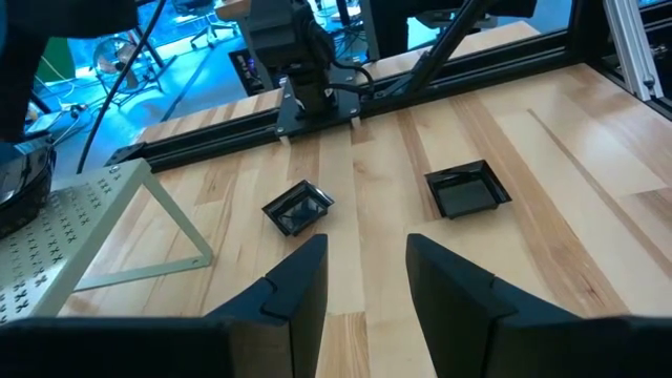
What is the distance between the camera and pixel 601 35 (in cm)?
41.8

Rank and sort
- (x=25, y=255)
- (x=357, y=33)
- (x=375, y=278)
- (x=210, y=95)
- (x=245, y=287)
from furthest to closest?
(x=210, y=95), (x=357, y=33), (x=245, y=287), (x=375, y=278), (x=25, y=255)

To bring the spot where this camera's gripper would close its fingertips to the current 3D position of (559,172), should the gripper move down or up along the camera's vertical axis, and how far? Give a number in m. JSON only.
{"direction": "up", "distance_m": 0.038}

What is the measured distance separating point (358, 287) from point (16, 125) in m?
0.267

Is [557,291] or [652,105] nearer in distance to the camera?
[557,291]

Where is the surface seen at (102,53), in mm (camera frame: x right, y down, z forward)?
(-2458, -1454, 3504)

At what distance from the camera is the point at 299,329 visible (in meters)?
0.066

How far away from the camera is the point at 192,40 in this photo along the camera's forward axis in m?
3.845

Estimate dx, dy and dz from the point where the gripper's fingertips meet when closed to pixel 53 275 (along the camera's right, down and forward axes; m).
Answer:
(-0.179, 0.030, 0.089)

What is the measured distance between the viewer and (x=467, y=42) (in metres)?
0.568

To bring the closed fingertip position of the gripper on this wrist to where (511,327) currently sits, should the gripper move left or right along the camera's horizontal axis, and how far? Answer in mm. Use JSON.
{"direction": "right", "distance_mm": 18}

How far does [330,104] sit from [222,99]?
2713 mm

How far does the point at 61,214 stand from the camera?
0.249m

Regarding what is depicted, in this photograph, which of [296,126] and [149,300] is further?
[296,126]

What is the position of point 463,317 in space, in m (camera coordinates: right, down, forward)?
(0.025, 0.025, 0.069)

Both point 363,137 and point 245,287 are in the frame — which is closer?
point 245,287

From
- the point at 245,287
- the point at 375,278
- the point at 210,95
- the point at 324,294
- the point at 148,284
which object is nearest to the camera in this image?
the point at 324,294

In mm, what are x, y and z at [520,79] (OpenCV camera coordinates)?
(246, -153, 456)

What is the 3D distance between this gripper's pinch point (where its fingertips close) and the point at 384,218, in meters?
0.235

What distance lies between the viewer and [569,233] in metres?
0.275

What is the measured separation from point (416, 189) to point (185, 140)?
1.324 ft

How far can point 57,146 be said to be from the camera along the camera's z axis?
320.5cm

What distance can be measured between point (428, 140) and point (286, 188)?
18.5 cm

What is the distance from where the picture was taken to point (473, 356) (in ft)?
0.215

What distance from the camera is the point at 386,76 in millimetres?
566

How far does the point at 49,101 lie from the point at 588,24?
186.10 inches

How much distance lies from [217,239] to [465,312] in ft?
1.186
